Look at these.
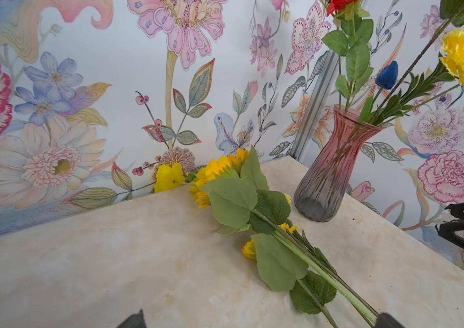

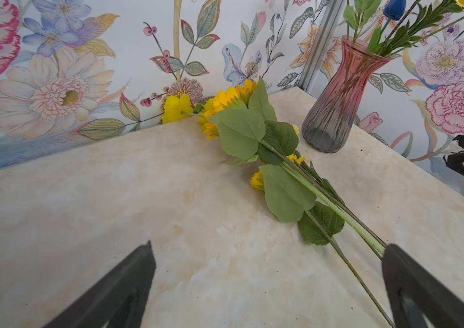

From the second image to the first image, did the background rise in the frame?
No.
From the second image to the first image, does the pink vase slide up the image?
No.
